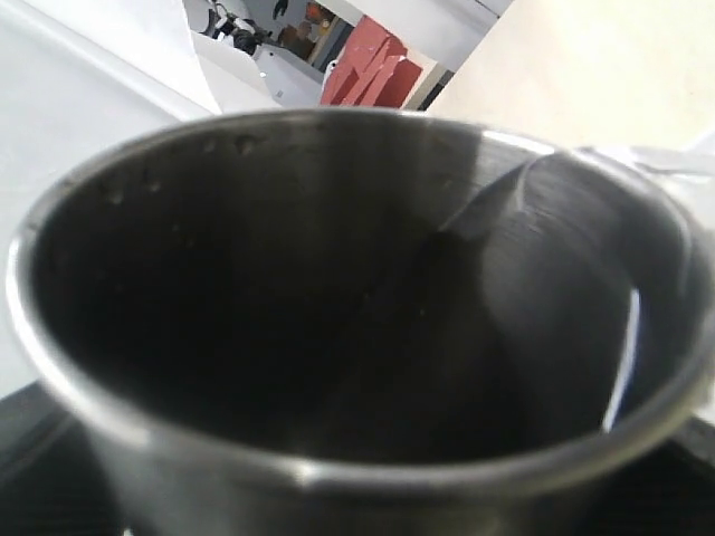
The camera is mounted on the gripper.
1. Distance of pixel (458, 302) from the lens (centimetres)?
13.7
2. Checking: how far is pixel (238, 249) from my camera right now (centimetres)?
13.0
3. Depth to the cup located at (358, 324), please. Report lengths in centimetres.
14.8
